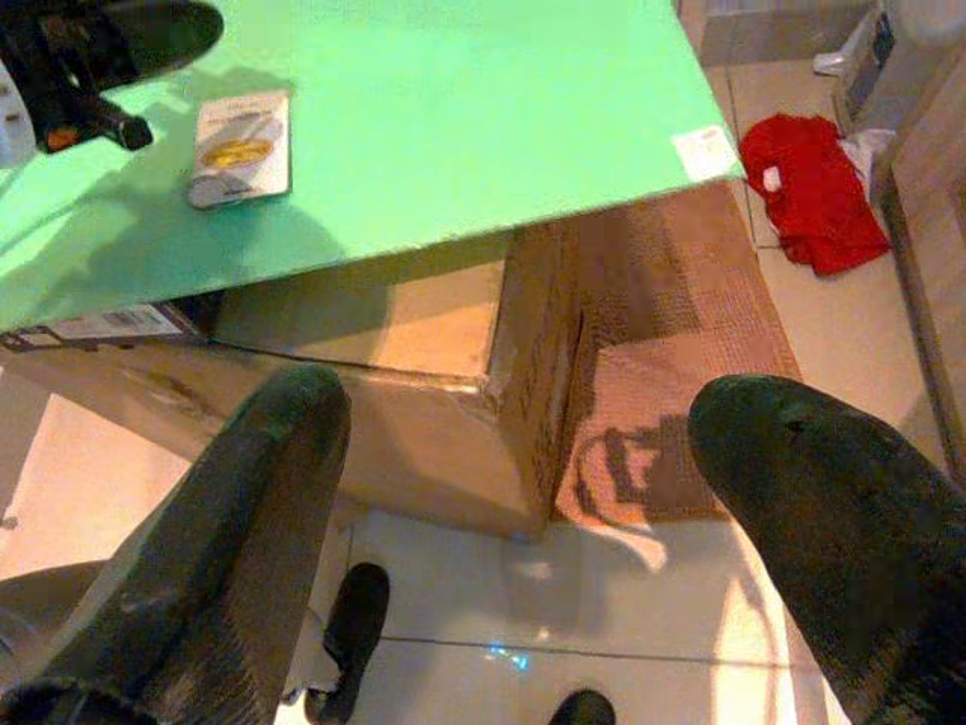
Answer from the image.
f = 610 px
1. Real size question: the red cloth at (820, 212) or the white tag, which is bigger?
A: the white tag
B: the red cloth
B: the red cloth
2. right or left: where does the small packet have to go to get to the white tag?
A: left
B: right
B: right
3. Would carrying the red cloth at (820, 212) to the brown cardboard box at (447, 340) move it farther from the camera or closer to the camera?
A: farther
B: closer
B: closer
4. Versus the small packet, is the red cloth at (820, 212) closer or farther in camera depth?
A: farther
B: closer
A: farther
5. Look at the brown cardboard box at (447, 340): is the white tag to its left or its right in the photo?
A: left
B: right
B: right
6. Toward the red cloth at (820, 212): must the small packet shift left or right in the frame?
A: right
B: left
A: right
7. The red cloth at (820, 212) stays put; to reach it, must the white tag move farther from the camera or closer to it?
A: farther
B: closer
A: farther
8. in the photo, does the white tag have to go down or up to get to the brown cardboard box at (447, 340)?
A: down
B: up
A: down
